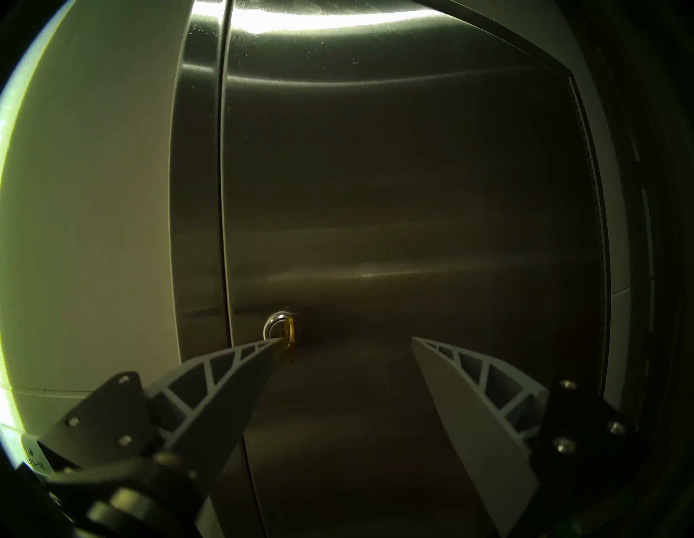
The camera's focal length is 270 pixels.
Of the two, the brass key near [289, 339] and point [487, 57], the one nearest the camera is the brass key near [289, 339].
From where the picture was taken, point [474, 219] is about 186 millimeters away.
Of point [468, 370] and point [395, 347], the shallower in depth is point [468, 370].
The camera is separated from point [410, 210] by 168 millimeters.
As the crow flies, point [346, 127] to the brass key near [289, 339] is 127 millimeters.
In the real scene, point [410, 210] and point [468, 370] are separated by 106 millimeters, point to point.
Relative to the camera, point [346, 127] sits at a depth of 154 millimeters.
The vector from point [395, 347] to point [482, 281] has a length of 83 millimeters.
